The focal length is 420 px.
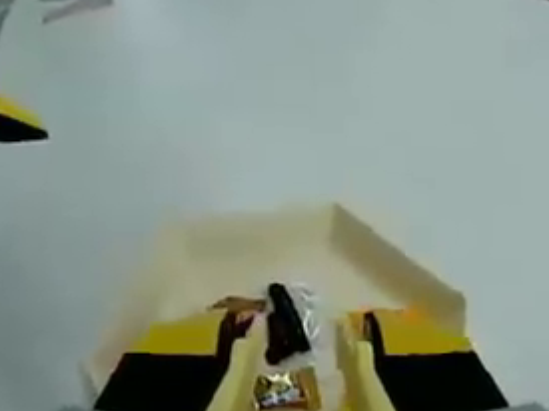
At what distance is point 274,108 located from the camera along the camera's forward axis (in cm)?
43.6

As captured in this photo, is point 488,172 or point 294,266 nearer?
point 294,266

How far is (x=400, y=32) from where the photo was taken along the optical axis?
590mm

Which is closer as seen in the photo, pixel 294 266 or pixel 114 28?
pixel 294 266

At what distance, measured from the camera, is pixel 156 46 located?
1.804ft

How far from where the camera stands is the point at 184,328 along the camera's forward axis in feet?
0.322

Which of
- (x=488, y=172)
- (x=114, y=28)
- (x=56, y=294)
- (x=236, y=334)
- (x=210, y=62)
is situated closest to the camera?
(x=236, y=334)

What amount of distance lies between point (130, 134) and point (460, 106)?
0.363 m

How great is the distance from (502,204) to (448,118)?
0.436 feet

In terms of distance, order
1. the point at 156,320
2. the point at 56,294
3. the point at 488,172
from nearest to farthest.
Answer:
1. the point at 156,320
2. the point at 56,294
3. the point at 488,172

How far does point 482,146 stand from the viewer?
0.391m

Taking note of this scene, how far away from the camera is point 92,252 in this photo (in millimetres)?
304

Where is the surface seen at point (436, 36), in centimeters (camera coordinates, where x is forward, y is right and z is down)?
(58.1, 25.1, -25.6)

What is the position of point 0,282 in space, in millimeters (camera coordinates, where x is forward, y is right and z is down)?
(276, -211, 69)

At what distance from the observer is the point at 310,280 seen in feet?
0.932

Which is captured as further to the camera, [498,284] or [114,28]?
[114,28]

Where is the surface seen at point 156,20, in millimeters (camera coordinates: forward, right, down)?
(622, -197, -293)

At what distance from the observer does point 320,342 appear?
0.251 m

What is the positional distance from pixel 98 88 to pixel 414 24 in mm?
492

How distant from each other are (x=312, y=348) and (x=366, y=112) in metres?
0.272

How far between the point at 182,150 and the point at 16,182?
170 mm

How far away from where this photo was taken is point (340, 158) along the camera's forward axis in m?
0.381

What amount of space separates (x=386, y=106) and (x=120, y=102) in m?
0.298
